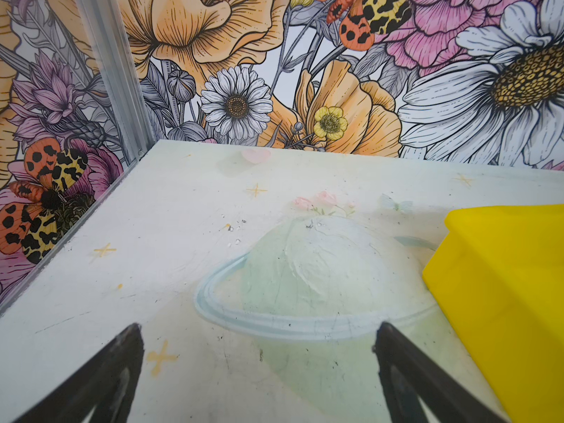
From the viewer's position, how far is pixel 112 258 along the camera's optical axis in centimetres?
24.5

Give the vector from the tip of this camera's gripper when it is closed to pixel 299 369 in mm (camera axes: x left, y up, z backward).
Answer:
(-22, -67, -96)

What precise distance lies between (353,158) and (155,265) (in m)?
0.349

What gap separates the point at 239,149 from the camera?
42.6 centimetres

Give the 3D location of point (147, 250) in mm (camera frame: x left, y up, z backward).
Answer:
(153, -41, -258)

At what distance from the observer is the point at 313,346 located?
0.669 feet

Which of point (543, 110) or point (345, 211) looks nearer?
point (345, 211)

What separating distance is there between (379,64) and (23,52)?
17.97 inches

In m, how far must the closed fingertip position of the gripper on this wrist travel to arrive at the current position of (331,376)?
0.127

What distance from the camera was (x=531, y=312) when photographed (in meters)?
0.159

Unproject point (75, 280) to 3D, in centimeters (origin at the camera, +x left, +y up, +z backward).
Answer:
(20.8, -6.4, -22.3)

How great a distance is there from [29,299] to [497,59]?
0.629m

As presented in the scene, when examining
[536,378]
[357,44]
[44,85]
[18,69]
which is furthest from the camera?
[357,44]

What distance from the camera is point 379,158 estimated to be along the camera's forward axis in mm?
434

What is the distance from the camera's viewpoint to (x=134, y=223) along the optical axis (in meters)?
0.284

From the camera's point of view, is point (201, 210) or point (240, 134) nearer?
point (201, 210)

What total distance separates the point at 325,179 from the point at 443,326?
222 mm

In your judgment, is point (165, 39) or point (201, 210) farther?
point (165, 39)

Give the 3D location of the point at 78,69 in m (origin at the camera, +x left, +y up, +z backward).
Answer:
(0.288, 0.188, -0.306)

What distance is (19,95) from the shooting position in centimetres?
23.5

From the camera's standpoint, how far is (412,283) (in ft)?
0.838

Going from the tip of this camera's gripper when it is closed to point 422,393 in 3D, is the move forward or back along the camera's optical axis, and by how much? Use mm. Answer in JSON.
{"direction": "back", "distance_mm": 18}

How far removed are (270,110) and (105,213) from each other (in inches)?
11.79

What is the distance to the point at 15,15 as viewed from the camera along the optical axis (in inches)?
8.83

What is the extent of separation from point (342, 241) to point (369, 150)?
235 mm

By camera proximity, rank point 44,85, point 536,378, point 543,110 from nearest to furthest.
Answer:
point 536,378 < point 44,85 < point 543,110

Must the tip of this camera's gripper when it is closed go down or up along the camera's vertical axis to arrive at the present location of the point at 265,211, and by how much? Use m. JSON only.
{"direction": "up", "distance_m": 0.049}
